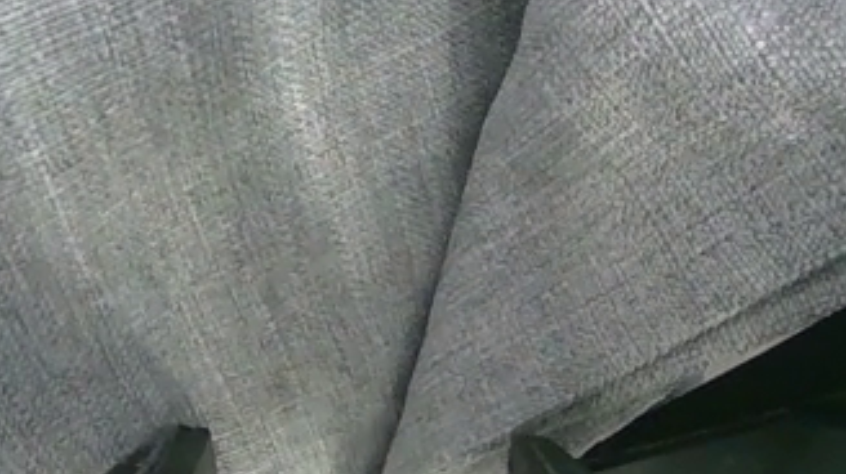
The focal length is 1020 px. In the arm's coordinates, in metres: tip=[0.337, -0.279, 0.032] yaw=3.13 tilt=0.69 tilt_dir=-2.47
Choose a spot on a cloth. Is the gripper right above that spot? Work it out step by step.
Cloth: pixel (372, 88)
Where the gripper would land: (304, 397)
Error right in the picture ≈ 0.014 m
Error up in the picture ≈ 0.047 m
Picture right, in the arm's axes = (cos(yaw), sin(yaw)) = (cos(3.13), sin(3.13)) = (-1.000, 0.012)
Picture up, in the arm's axes = (-sin(yaw), cos(yaw)) = (-0.012, -1.000)
Move = error right × picture right + error up × picture up = 0.014 × (-1.000, 0.012) + 0.047 × (-0.012, -1.000) = (-0.015, -0.047) m
New position = tip + move = (0.337, -0.279) + (-0.015, -0.047) = (0.322, -0.326) m
Distance to move = √((-0.015)² + (-0.047)²) = 0.049 m
Lined up (within 0.02 m)? 0.049 ≥ 0.02, so no
